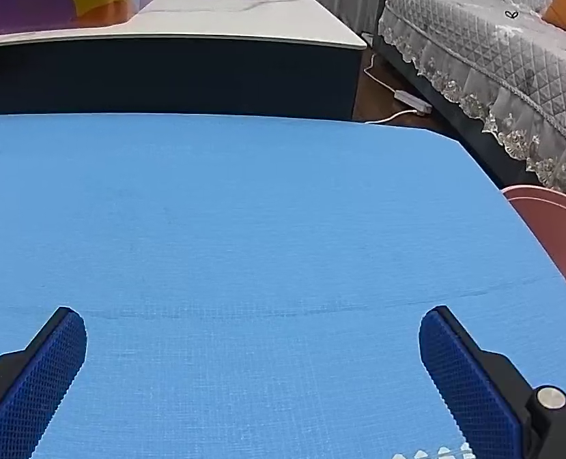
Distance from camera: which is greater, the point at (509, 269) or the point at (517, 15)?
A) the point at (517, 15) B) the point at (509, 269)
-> A)
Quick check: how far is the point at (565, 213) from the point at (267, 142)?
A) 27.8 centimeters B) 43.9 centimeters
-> B)
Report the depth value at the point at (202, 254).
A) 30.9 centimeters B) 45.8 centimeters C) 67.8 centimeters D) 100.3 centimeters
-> A)
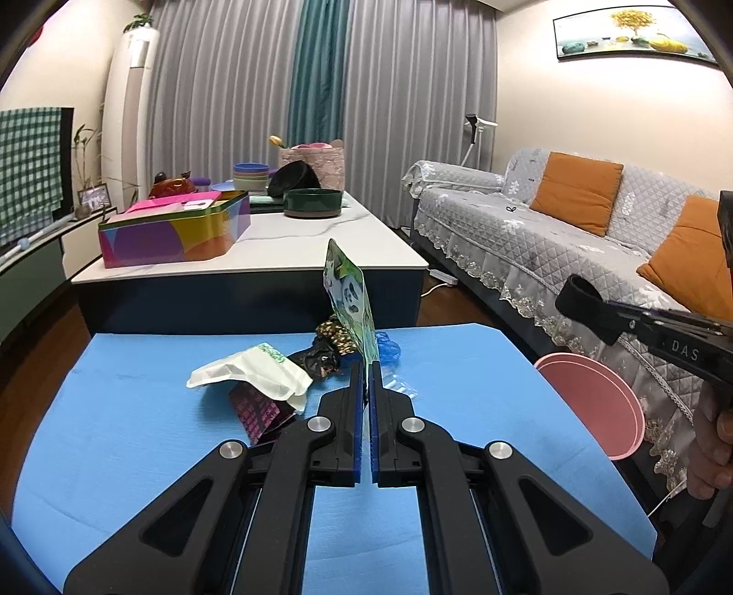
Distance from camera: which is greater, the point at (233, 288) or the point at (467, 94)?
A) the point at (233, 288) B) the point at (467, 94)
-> B)
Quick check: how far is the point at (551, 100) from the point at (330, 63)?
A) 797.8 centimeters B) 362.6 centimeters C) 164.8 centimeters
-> C)
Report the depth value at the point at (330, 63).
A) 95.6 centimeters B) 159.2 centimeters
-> B)
